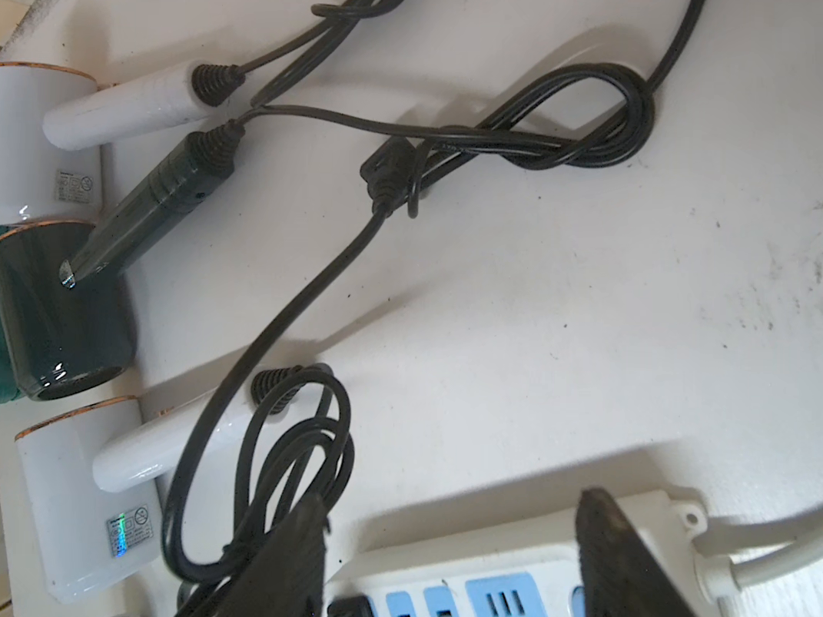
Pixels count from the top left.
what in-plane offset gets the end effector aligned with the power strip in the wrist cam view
right: 1.4 centimeters, then down: 12.8 centimeters

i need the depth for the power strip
20.8 centimeters

